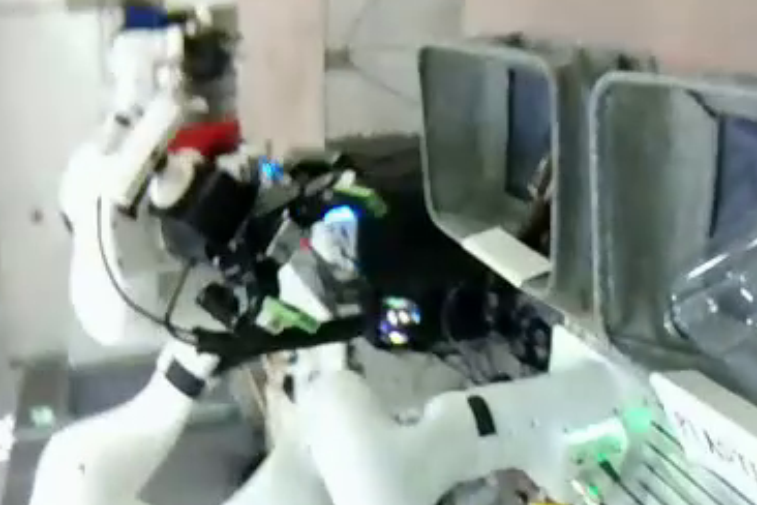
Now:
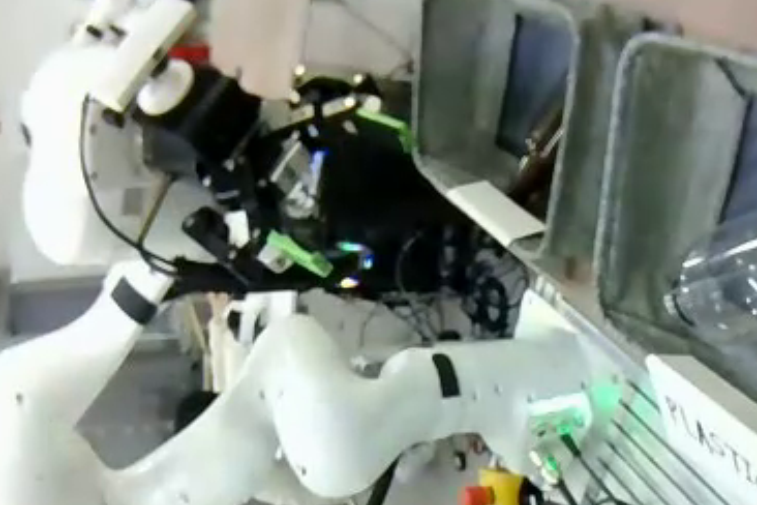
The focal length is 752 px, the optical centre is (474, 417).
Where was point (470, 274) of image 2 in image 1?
[515, 317]
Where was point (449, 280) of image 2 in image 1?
[495, 325]
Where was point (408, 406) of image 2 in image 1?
[448, 448]
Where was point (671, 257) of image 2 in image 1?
[667, 278]
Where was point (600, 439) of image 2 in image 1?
[638, 462]
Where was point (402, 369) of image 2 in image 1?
[439, 414]
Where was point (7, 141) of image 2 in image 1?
[50, 230]
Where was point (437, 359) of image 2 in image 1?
[472, 401]
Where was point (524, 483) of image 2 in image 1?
out of view
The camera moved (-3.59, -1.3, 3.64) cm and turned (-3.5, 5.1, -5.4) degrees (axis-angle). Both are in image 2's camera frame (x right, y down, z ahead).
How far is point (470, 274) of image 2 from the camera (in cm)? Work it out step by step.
Match in image 1: (515, 317)
Lens distortion: small
Corrected for the turn = (515, 317) rotated by (3.5, -5.1, 5.4) degrees = (460, 271)
Shift in x = 460 - 470 = -10 px
Pixels from centre = 460 - 474 = -14 px
Depth = (focal length · move right - pixels from centre · move ahead) / shift = (752 · (-3.59) - (-14) · 3.64) / (-10) = (-2699.68 - (-50.96)) / (-10) = -2648.72 / (-10) = 264.9 cm
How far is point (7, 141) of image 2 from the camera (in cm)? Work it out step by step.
Match in image 1: (50, 230)
Lens distortion: too large to triangulate
Depth ≈ 446.7 cm
